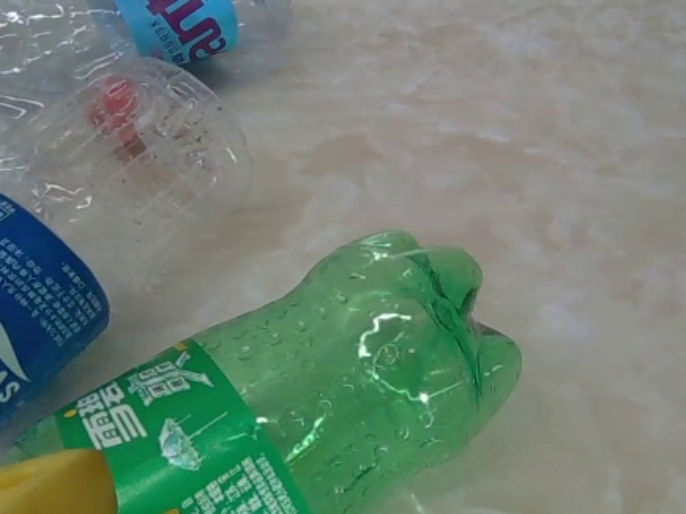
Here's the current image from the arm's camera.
<question>With 6 inches more along my pointing direction, would I still be short of the blue-capped bottle at (63, 216)?
Options: No | Yes</question>
<answer>No</answer>
<question>With 2 inches more along my pointing direction, would I still be short of the green-labelled bottle at (249, 443)?
Options: No | Yes</question>
<answer>No</answer>
<question>Relative to the gripper's current aim, how far over and up or down is the blue-capped bottle at (63, 216)?
Options: 4 inches left, 0 inches up | 4 inches right, 0 inches up</question>
<answer>4 inches left, 0 inches up</answer>
<question>Should the TCP slide left or right to align with the green-labelled bottle at (249, 443)?
Options: right | left</question>
<answer>left</answer>
